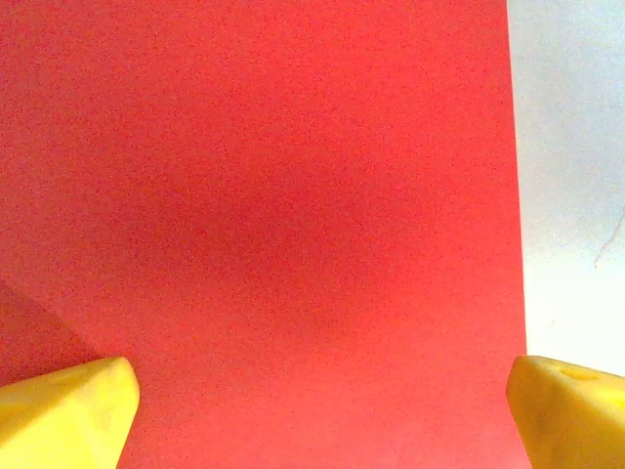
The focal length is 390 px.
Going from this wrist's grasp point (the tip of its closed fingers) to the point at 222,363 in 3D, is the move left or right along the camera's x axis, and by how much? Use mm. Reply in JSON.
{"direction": "left", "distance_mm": 26}

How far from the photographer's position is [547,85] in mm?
140

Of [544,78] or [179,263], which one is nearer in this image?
[179,263]

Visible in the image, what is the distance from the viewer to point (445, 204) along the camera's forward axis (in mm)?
126

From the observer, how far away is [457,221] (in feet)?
0.420

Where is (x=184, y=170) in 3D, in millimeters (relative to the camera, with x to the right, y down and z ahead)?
(-32, -16, 95)

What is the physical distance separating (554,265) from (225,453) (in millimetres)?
134

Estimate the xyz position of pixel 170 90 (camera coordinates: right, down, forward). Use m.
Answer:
(-0.034, -0.035, 0.092)

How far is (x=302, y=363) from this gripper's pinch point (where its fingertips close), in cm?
1.8

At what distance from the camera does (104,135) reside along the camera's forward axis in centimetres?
8.8

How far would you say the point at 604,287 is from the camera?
6.30 inches

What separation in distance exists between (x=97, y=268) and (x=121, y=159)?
26mm

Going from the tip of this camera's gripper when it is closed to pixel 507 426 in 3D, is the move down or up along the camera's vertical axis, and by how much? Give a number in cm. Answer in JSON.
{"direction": "down", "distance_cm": 3.8}

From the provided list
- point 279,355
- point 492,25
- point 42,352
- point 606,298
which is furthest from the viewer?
point 606,298

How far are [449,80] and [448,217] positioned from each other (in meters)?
0.044

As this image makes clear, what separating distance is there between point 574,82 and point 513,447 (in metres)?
0.141

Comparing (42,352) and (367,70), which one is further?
(367,70)

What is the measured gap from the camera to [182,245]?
3.79 inches

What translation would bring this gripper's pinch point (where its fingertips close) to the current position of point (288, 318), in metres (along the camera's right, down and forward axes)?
(-0.008, -0.011, 0.015)

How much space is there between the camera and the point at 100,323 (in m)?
0.091

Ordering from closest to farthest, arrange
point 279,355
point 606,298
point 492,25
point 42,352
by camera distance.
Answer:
point 42,352, point 279,355, point 492,25, point 606,298

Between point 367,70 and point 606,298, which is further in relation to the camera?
point 606,298

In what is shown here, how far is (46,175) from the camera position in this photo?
0.278 ft

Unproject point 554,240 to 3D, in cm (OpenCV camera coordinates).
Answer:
(9.3, 0.3, 14.7)

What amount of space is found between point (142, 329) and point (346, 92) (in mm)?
84

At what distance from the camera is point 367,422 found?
121 millimetres

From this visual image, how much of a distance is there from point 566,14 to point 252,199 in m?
0.137
